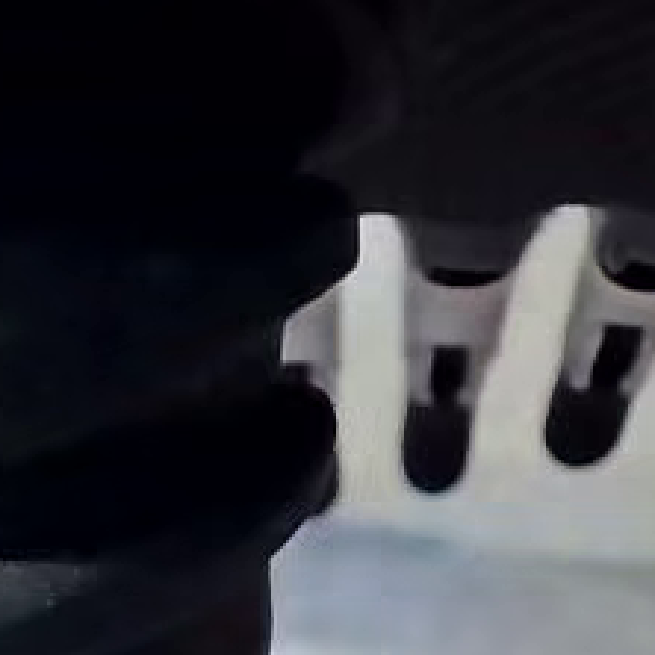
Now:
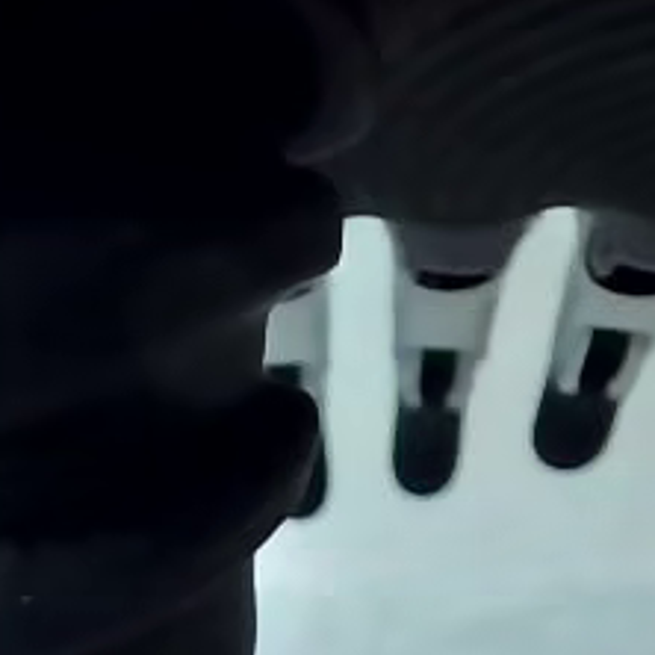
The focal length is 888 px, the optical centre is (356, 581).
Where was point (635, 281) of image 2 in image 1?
on the gripper
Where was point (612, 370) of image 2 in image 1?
on the gripper
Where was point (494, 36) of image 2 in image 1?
on the gripper
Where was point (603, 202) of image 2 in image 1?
on the gripper
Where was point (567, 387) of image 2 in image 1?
on the gripper
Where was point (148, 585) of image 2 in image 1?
on the gripper
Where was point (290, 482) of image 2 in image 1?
on the gripper
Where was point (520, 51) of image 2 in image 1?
on the gripper
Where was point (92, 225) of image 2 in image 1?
on the gripper
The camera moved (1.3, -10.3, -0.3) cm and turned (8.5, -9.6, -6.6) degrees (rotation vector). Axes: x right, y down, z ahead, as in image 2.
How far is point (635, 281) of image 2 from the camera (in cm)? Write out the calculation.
Match in image 1: it moves with the camera, so can't triangulate
Depth ≈ 11.4 cm
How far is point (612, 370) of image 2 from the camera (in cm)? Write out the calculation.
Match in image 1: it moves with the camera, so can't triangulate
Depth ≈ 14.6 cm
